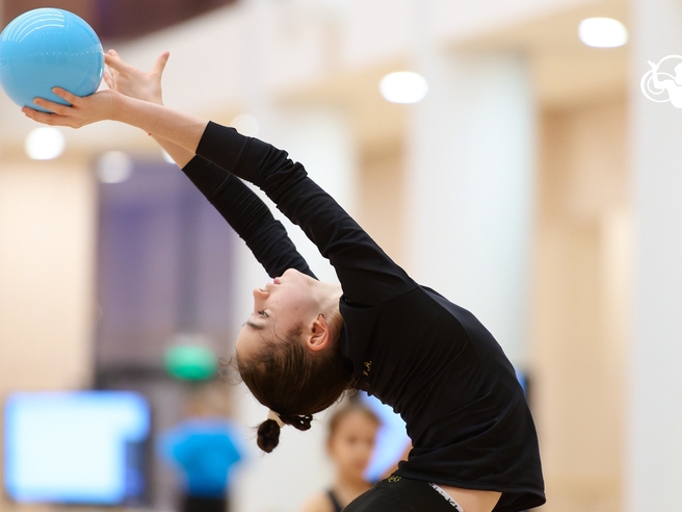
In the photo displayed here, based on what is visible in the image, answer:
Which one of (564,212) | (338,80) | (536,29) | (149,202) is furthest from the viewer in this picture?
(149,202)

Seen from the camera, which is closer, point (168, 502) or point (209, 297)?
point (168, 502)

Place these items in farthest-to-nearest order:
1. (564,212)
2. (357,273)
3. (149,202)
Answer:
(149,202) → (564,212) → (357,273)

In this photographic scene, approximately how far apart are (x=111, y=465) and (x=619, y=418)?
7.55m

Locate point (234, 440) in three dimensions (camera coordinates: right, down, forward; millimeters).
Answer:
(-961, 1665, 19169)

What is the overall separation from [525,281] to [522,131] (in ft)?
3.88

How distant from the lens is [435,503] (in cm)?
565

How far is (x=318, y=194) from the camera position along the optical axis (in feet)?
18.3

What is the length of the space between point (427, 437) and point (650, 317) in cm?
662

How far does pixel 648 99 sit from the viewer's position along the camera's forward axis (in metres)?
12.2

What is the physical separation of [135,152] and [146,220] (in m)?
11.5

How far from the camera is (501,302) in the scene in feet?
54.1

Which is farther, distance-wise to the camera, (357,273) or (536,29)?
(536,29)

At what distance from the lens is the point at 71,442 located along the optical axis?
20.2m

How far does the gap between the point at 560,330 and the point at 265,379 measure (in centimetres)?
2023

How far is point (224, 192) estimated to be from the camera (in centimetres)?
678

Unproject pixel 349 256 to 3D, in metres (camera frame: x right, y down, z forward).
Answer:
(0.02, 0.00, 5.42)

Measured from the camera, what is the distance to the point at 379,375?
228 inches

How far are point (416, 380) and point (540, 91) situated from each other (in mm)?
16603

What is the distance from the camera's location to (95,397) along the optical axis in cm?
2038

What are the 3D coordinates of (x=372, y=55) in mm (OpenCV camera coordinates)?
(276, -1742, 18501)

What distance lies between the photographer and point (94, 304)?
3128 cm

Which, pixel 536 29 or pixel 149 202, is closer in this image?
pixel 536 29
